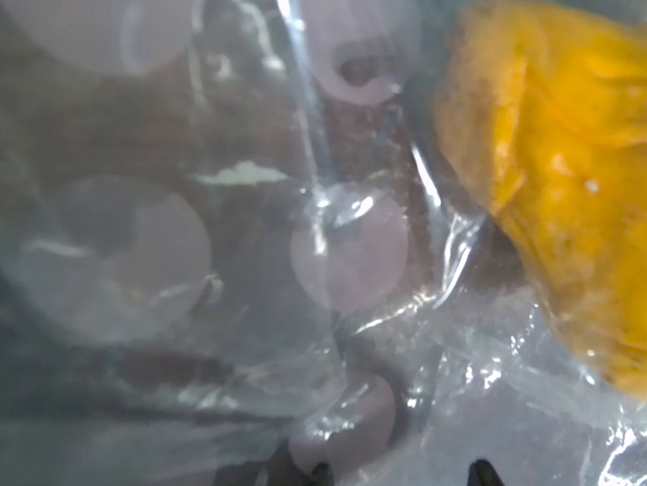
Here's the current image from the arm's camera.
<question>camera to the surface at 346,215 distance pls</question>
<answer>Maybe 8.7 cm.</answer>
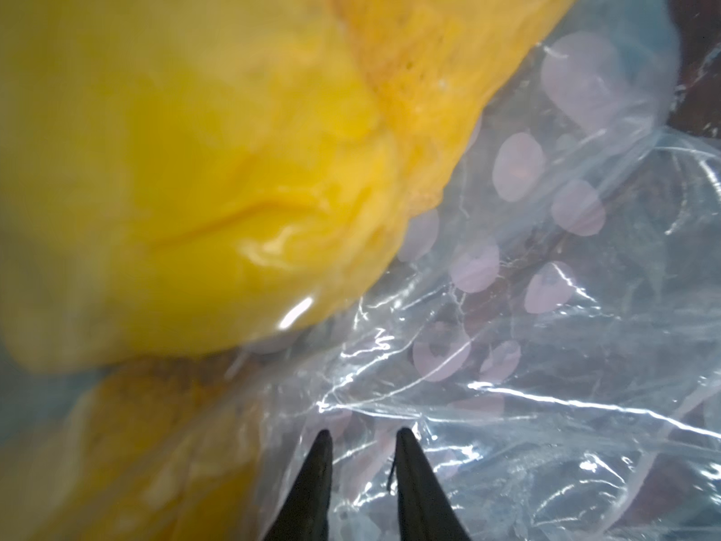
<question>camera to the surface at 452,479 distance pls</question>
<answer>Maybe 15.9 cm.</answer>
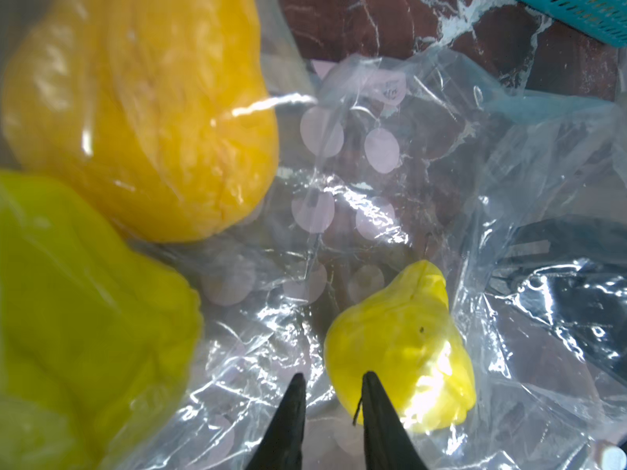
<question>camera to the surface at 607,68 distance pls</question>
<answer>Maybe 24.8 cm.</answer>
